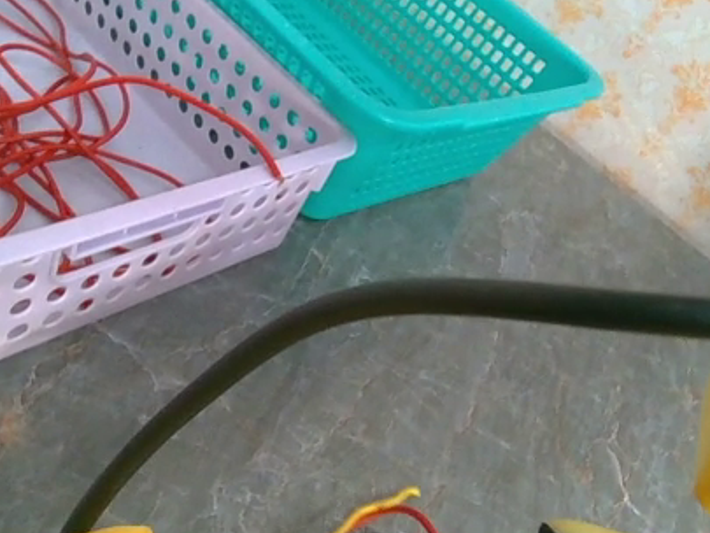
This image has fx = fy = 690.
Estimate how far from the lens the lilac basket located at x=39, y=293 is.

roughly 0.250 metres

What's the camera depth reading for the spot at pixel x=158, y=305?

roughly 0.327 metres

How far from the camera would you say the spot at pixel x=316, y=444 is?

roughly 0.311 metres

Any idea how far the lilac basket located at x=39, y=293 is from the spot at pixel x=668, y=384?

roughly 0.394 metres

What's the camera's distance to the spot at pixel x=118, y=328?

roughly 0.308 metres

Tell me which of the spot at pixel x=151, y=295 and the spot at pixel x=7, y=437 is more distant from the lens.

the spot at pixel x=151, y=295

